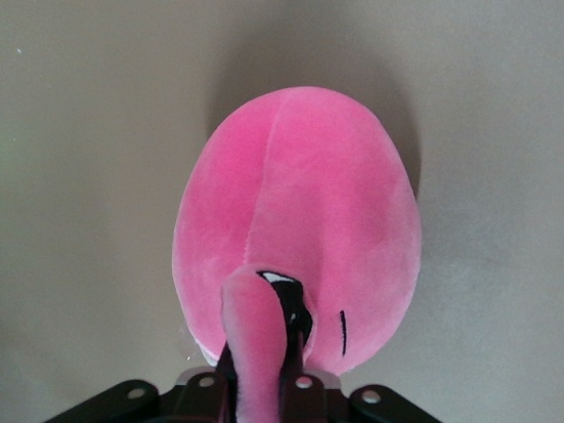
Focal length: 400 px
**Question:** Depth estimate for the spot at (271, 133), please.
**Answer:** 20.4 centimeters

**Question:** Find the distance between the spot at (94, 20) and the camera.
**Answer:** 30.3 centimeters

**Question:** How far back from the lens is the spot at (106, 292)?
**Answer:** 44.9 centimeters

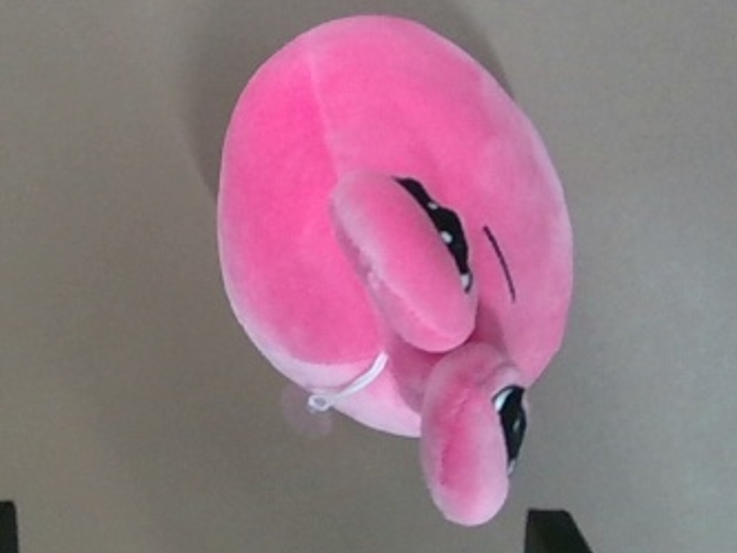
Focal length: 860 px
**Question:** Depth estimate for the spot at (149, 43), please.
**Answer:** 42.6 centimeters

**Question:** Find the distance between the spot at (711, 476) and the camera.
**Answer:** 49.6 centimeters

**Question:** How far back from the lens is the spot at (569, 69)?
**Answer:** 41.5 centimeters

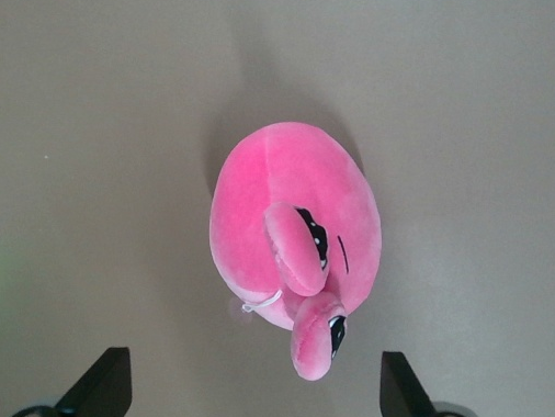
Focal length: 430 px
**Question:** Depth estimate for the spot at (274, 194), please.
**Answer:** 32.4 centimeters

**Question:** Find the distance between the spot at (475, 186) and the camera.
**Answer:** 41.4 centimeters

**Question:** How far back from the lens is the spot at (399, 363)?
**Answer:** 13.4 centimeters

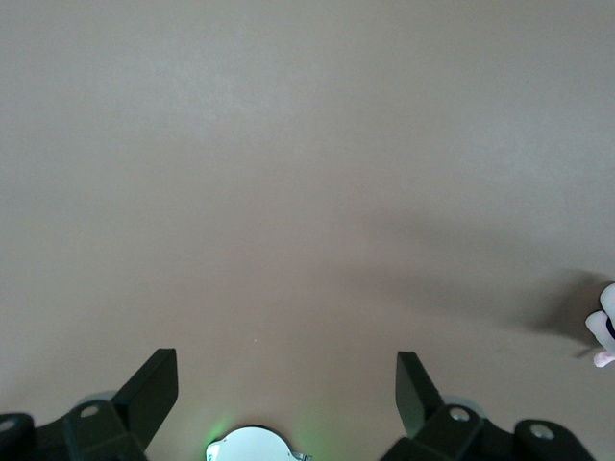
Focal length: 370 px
**Question:** Depth estimate for the spot at (489, 426), please.
**Answer:** 10.7 centimeters

**Question:** Find the distance between the spot at (477, 315) and the camera.
**Answer:** 63.5 centimeters

**Question:** How far back from the lens is the spot at (465, 399)?
**Answer:** 66.9 centimeters

